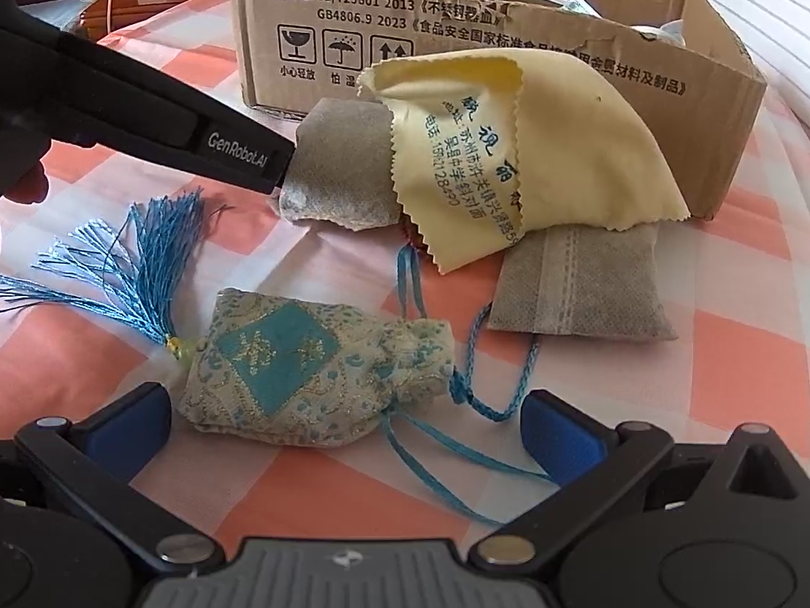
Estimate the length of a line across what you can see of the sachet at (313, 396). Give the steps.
Physical size ≈ 4.0 cm
Edges: (306, 447), (327, 304)
Apparent size = √((327 - 306)² + (447 - 304)²) = 145 px
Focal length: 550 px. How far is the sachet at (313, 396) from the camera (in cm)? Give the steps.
Depth = focal length · physical size / apparent size = 550 · 4.0 / 145 = 15.2 cm
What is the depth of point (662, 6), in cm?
35.1
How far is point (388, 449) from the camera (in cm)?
14.5
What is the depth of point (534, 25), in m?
0.196
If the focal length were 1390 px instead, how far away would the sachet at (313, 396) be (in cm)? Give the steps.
Depth = focal length · physical size / apparent size = 1390 · 4.0 / 145 = 38.3 cm
